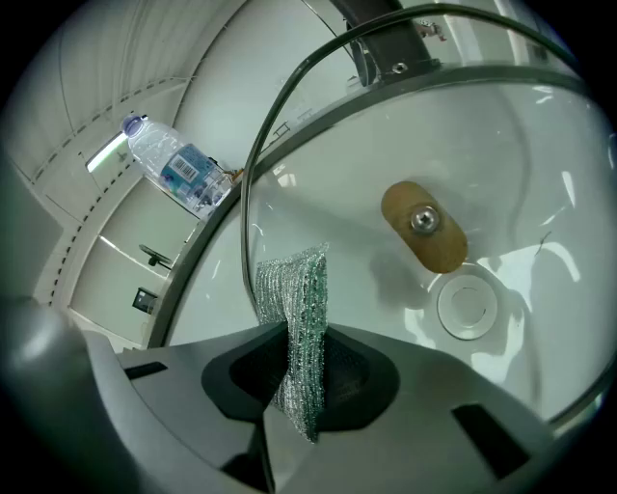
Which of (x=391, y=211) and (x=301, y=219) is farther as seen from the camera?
(x=301, y=219)

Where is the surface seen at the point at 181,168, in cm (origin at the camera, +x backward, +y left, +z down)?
(-13.0, 14.8, -10.0)

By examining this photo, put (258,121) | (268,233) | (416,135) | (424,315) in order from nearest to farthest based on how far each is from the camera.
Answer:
(416,135) < (424,315) < (268,233) < (258,121)

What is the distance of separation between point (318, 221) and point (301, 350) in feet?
0.37

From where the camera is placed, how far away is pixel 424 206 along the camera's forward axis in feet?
0.21

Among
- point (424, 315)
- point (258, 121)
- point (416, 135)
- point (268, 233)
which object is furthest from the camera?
point (258, 121)

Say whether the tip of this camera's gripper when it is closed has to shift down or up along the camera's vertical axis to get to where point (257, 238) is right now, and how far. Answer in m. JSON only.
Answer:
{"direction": "up", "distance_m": 0.067}

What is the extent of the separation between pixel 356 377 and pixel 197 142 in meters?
3.86

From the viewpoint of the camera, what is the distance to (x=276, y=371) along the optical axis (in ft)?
0.26

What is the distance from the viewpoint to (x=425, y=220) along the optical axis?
0.07m

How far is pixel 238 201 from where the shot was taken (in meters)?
0.16

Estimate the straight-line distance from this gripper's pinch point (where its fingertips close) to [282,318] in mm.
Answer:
13

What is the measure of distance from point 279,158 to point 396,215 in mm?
120

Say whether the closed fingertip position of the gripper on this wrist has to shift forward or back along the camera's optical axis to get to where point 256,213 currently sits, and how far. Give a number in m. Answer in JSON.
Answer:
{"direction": "forward", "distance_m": 0.052}

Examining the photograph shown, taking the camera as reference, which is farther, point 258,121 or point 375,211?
point 258,121

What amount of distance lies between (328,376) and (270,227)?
147mm

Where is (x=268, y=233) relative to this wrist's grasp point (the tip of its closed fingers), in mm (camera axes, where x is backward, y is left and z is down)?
(-52, 33, -74)

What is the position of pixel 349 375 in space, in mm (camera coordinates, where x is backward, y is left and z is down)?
(-65, -25, 69)

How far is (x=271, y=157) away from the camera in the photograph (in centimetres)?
13.1

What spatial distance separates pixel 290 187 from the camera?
142mm

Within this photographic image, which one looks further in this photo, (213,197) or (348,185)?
(213,197)

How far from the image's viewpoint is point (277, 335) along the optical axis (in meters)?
0.08

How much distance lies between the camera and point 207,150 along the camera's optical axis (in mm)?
2334

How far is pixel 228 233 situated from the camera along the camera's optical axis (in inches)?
5.91

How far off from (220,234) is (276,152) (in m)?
0.10

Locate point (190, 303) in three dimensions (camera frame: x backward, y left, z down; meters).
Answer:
(-0.113, 0.108, 0.049)
